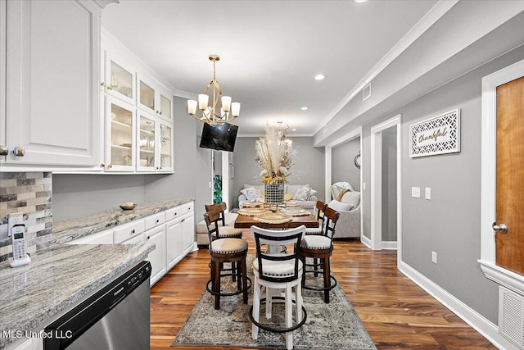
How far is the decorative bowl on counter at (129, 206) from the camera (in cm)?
298.2
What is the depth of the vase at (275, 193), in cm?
313.1
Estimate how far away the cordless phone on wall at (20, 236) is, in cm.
124.4
